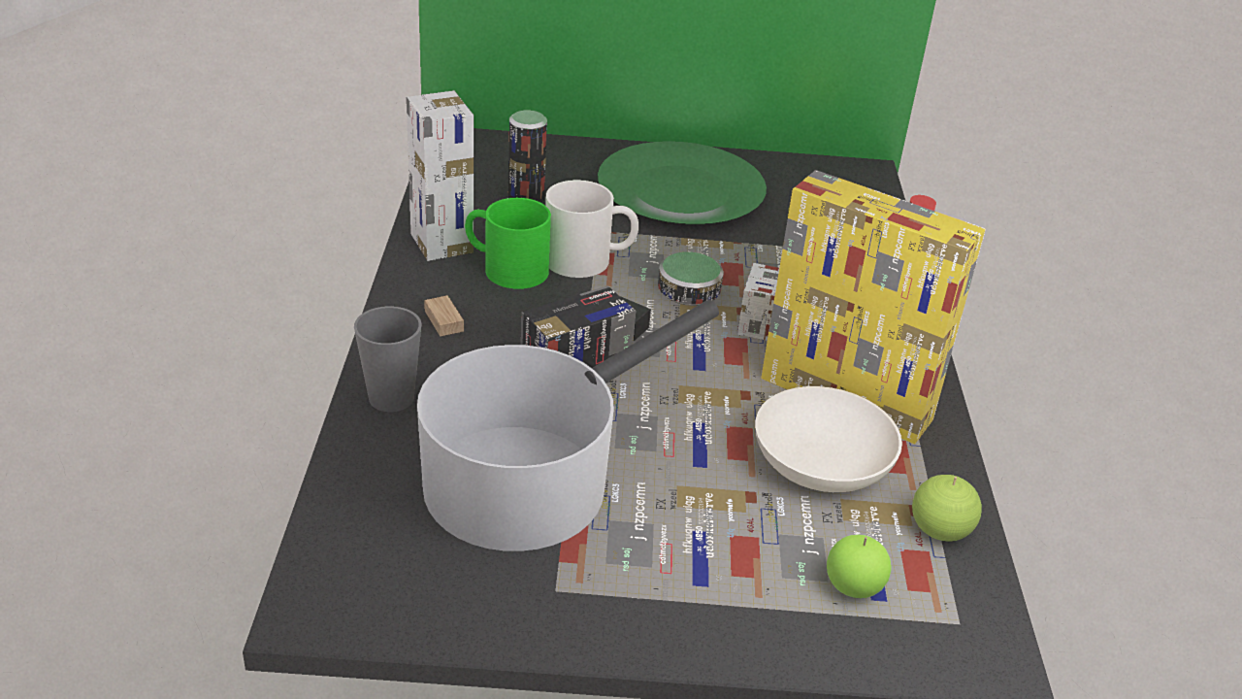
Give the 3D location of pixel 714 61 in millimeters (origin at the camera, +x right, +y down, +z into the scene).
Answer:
(144, -444, 1949)

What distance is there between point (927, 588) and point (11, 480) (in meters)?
1.81

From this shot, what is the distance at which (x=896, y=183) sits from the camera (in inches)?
77.80

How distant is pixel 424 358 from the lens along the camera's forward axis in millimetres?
1530

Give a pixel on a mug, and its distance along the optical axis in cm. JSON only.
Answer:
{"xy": [514, 248], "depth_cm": 162.9}

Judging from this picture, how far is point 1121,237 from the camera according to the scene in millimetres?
3382

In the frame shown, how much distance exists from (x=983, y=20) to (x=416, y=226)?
345.2 centimetres

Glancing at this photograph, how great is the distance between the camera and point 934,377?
1.41 metres

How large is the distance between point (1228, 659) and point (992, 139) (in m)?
1.99

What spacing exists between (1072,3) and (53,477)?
4.02 m

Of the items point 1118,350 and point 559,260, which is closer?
point 559,260

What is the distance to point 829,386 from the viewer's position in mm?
1490

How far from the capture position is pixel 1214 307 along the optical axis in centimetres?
313.1

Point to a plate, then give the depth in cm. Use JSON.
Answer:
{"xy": [682, 182], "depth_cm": 192.4}

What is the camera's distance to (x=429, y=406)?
1.33m

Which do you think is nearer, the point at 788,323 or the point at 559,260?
the point at 788,323

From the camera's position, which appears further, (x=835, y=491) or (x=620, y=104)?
(x=620, y=104)

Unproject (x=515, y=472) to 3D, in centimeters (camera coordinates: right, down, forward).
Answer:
(-10.1, 11.8, 121.5)

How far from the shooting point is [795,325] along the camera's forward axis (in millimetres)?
1475
